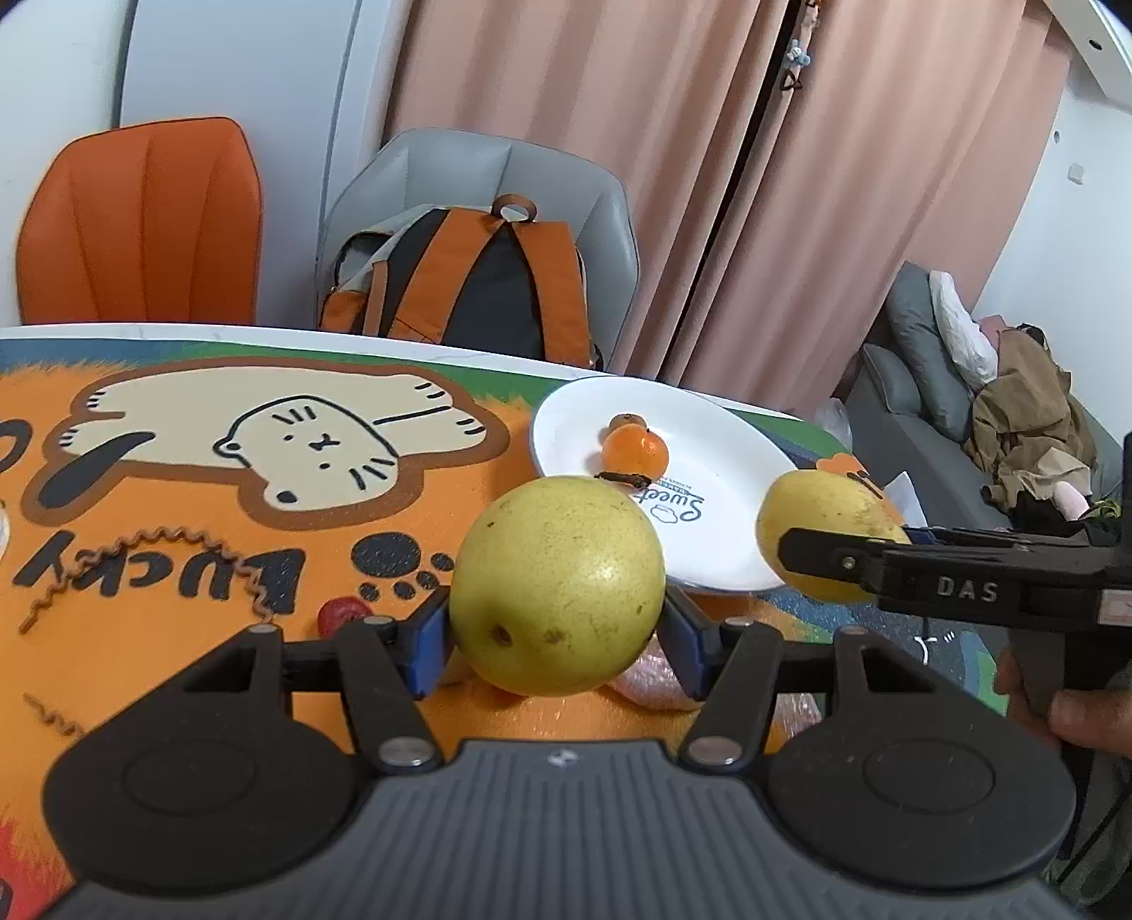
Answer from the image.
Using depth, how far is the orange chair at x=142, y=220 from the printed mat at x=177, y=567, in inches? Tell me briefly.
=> The distance is about 32.6 in.
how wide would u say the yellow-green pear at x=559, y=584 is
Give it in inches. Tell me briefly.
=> Just about 2.1 in.
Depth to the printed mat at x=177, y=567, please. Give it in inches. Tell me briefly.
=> Somewhere near 8.4 in.
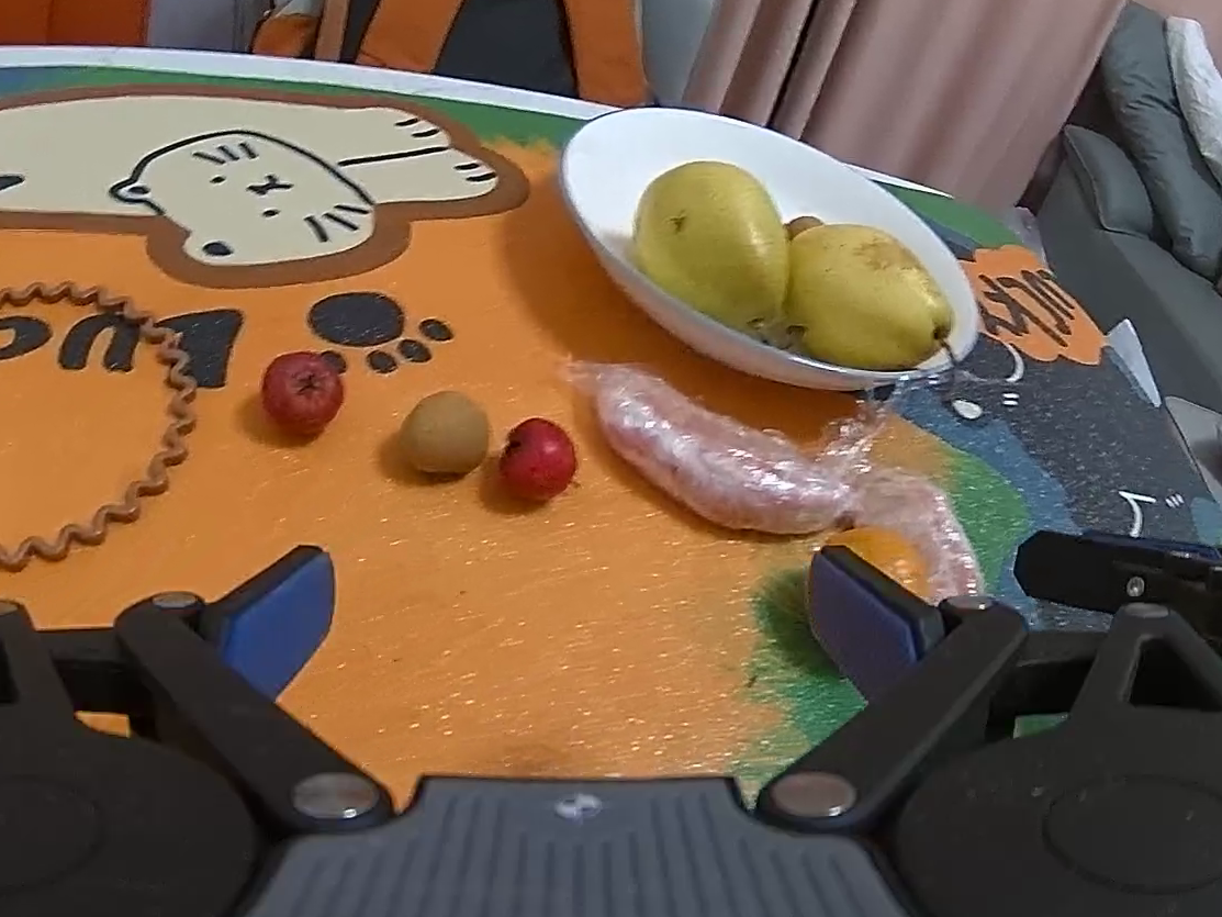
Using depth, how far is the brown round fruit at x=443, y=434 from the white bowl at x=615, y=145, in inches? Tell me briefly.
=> The distance is about 7.9 in.
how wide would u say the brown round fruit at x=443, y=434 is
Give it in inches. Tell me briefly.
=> Just about 1.1 in.
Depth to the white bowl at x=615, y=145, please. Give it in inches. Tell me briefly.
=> Somewhere near 15.3 in.
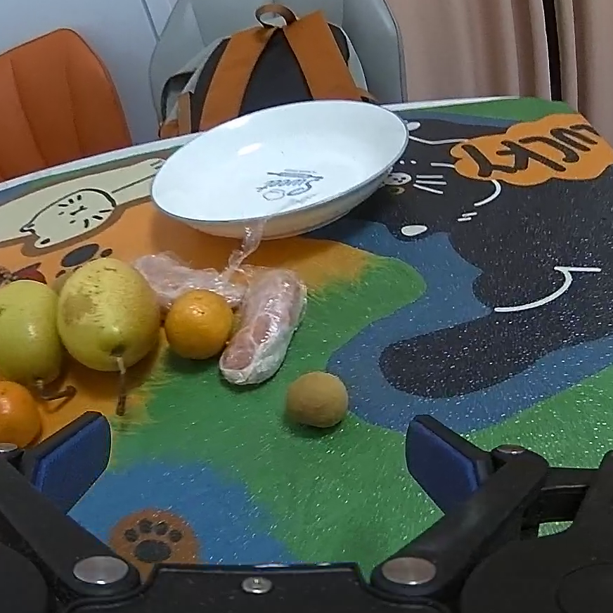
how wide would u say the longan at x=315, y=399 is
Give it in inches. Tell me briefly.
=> Just about 1.1 in.
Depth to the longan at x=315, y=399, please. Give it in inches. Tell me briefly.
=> Somewhere near 9.1 in.
